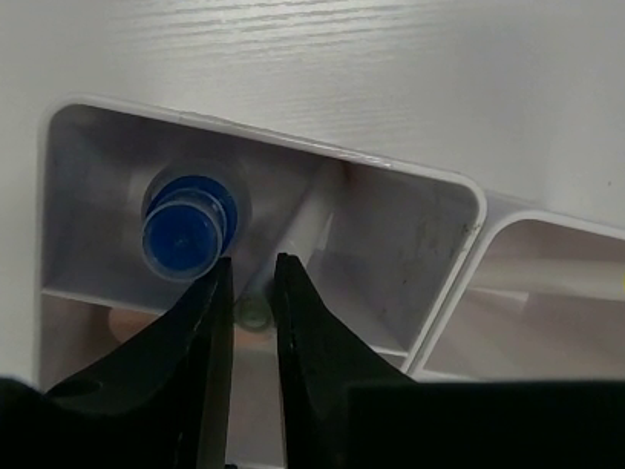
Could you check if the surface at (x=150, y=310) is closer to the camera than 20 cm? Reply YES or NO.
YES.
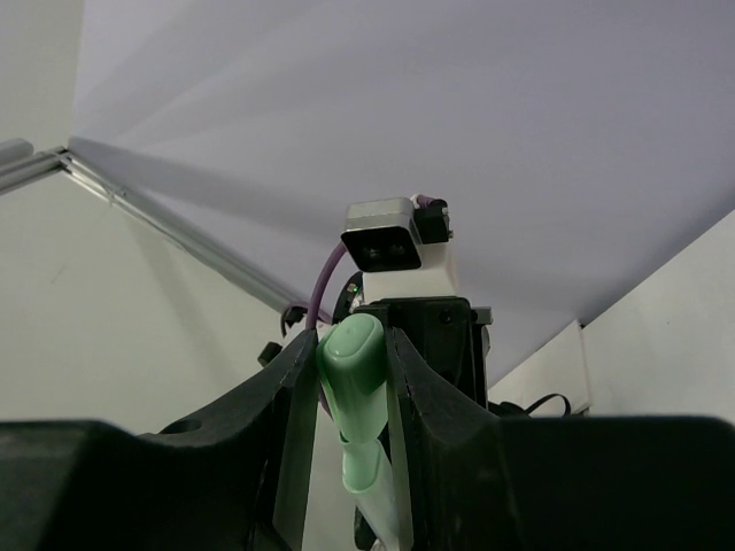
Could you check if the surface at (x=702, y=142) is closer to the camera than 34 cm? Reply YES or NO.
NO.
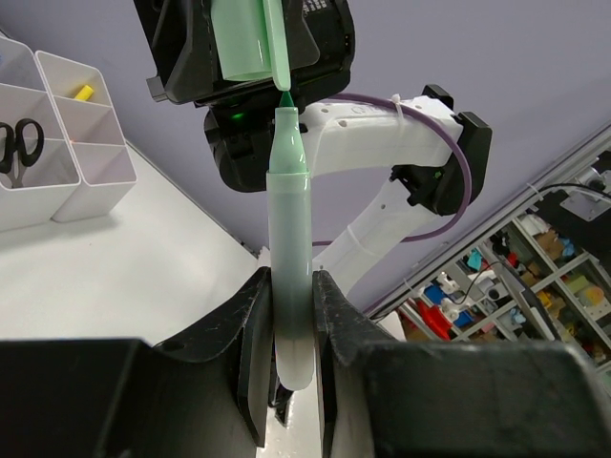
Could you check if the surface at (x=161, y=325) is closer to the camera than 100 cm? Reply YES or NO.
YES.
